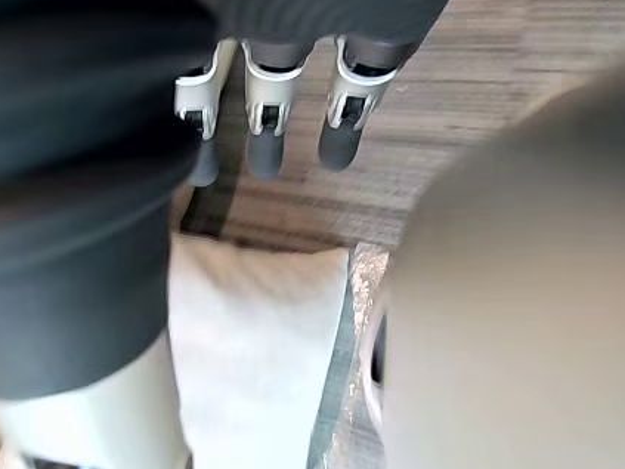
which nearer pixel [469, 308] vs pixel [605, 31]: pixel [469, 308]
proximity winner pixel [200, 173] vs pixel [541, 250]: pixel [541, 250]
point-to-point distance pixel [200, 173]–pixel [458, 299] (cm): 8
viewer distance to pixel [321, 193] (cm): 60
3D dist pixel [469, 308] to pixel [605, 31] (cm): 57
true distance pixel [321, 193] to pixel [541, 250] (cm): 50
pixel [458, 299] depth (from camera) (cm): 11
